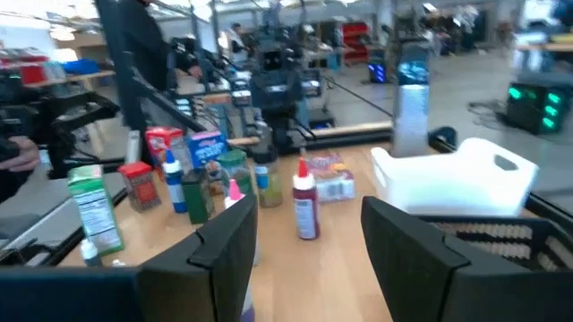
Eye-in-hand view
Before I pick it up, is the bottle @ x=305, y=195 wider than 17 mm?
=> yes
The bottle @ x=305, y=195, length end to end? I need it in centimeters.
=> 11.9 cm.
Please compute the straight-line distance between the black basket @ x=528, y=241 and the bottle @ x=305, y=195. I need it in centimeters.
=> Just about 26.3 cm.
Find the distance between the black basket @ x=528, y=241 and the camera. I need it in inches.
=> The black basket @ x=528, y=241 sits about 13.0 in away.
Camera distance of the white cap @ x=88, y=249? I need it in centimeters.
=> The camera is 39.9 cm from the white cap @ x=88, y=249.
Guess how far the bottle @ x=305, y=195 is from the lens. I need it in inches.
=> Depth: 15.7 in.
